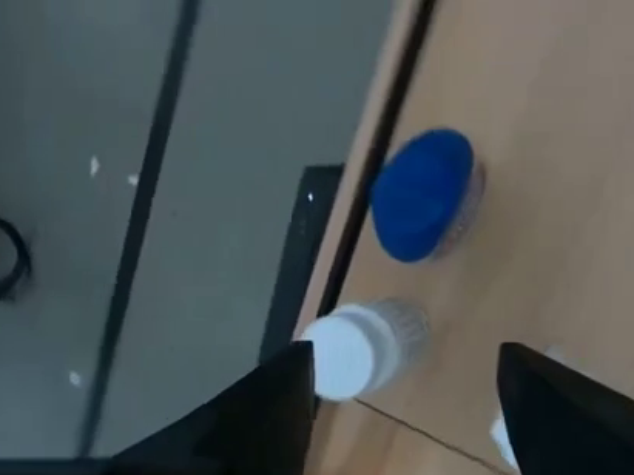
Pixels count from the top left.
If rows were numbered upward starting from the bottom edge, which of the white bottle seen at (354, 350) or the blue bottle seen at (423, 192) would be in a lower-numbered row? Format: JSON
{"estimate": "the white bottle"}

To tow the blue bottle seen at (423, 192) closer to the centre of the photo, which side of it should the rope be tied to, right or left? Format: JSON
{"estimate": "left"}

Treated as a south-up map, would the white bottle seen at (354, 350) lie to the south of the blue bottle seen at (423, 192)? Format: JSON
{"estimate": "no"}

